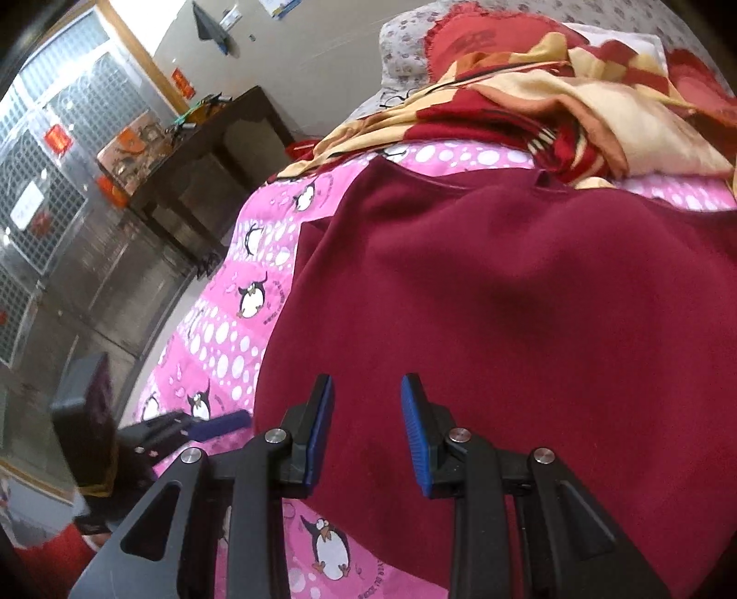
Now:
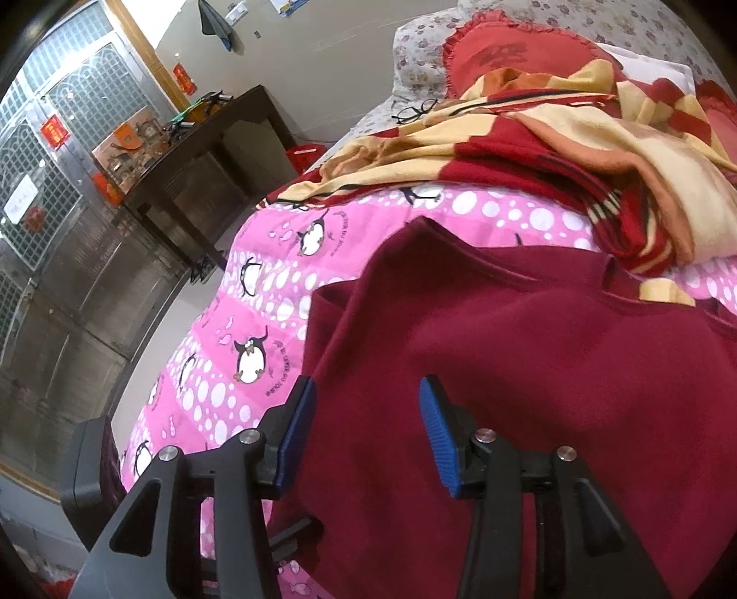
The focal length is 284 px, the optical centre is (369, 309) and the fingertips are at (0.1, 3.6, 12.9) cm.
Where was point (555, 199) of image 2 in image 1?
[502, 142]
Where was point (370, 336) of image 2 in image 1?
[343, 247]
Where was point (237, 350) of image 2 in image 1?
[241, 293]
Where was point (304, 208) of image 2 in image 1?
[299, 181]
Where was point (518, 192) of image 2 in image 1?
[470, 141]
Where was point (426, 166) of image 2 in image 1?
[395, 130]
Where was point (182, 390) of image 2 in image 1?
[190, 338]
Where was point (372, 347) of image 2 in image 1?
[345, 255]
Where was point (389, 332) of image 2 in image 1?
[359, 243]
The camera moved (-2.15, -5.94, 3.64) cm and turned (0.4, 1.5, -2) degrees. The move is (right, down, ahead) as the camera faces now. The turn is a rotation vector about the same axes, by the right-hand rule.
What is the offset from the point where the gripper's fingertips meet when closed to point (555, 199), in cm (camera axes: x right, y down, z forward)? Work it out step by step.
Same point in image 1: (502, 142)
Lens distortion: too large to triangulate
Estimated depth ~ 16.4 cm
Right of the camera ~ 13.7 cm
Down from the camera ~ -8.1 cm
Offset = (right, down, depth) - fingertips = (13.7, -8.1, 16.4) - (0.1, 3.6, 12.9) = (13.6, -11.7, 3.5) cm
If I closed now, would that point be between the fingertips? no
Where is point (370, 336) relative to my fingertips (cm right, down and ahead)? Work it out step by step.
Same point in image 1: (343, 247)
Lens distortion: small
Without the rotation = (343, 247) rotated by (-0.4, -1.5, 2) degrees = (338, 248)
Disparity in y = 248 - 336 = -88 px
Pixels from centre = 248 - 309 = -61 px
Depth = (focal length * move down - pixels from centre * move ahead) / disparity = (284 * (-5.94) - (-61) * 3.64) / (-88) = (-1686.96 - (-222.04)) / (-88) = -1464.92 / (-88) = 16.6 cm
Right of the camera = (x - centre x) * depth / focal length = (370 - 369) * 16.6 / 284 = 0.1 cm
Down from the camera = (y - centre y) * depth / focal length = (336 - 309) * 16.6 / 284 = 1.6 cm
Offset = (right, down, depth) - fingertips = (0.1, 1.6, 16.6) - (0.1, 3.6, 12.9) = (0.0, -2.0, 3.7) cm
If I closed now, would that point be between the fingertips? no
